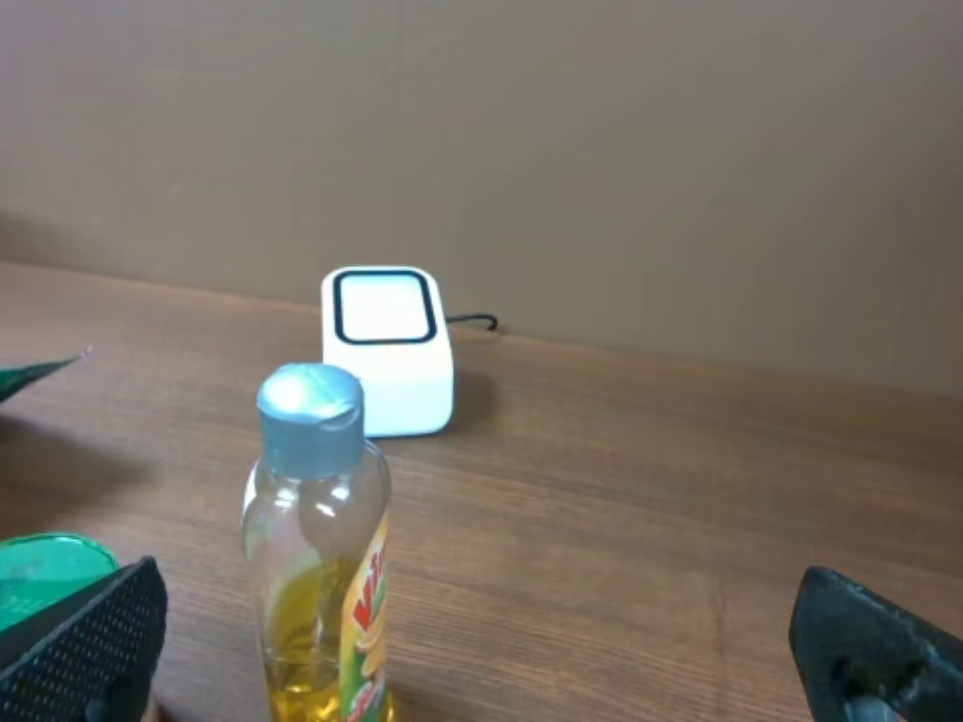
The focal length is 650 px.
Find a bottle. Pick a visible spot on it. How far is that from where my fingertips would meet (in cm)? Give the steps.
Where the fingertips would meet: pixel (477, 598), depth ≈ 9.5 cm
Bottle: pixel (322, 484), depth ≈ 19.6 cm
Ahead = object depth - fingertip depth = 19.6 - 9.5 = 10.1 cm
Right of the fingertips ≈ -4.7 cm
Down from the fingertips ≈ 0.3 cm
Distance = sqrt(ahead^2 + right^2 + down^2) = sqrt(10.1^2 + (-4.7)^2 + 0.3^2) = 11.1 cm
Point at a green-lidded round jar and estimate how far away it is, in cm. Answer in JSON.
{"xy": [33, 570], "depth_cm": 22.5}
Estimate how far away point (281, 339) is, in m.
0.596
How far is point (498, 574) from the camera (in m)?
0.351
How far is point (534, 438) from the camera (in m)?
0.476
